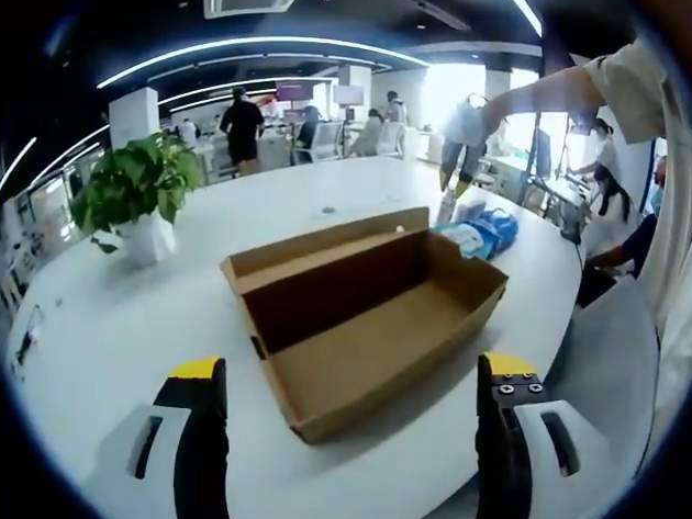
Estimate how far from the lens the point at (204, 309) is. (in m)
0.319
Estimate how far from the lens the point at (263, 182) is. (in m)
0.863
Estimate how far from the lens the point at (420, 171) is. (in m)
1.003
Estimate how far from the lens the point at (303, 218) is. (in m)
0.574
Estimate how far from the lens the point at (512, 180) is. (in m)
1.964
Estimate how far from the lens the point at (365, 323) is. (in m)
0.307
